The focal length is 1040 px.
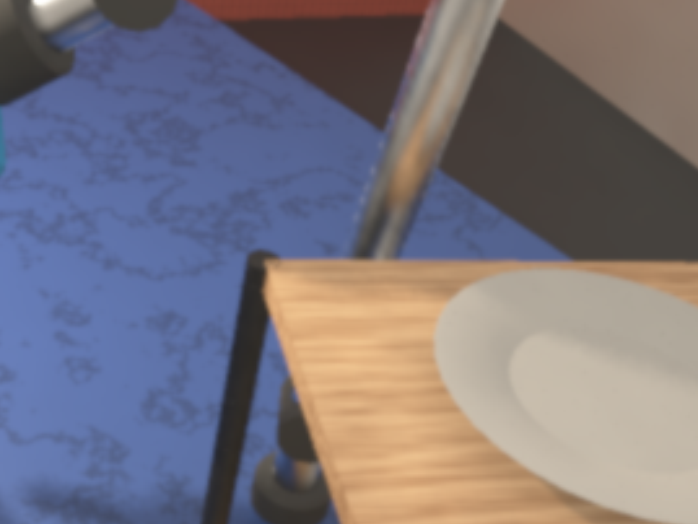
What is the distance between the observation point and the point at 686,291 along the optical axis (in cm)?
70.7

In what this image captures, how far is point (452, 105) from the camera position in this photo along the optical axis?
66.8 centimetres

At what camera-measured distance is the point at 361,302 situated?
62.5 cm

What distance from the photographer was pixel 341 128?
4.917ft

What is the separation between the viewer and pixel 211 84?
1.539 meters

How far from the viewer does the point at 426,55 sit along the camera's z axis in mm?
652

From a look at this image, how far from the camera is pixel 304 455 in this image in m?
0.815

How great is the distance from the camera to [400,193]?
0.697 meters
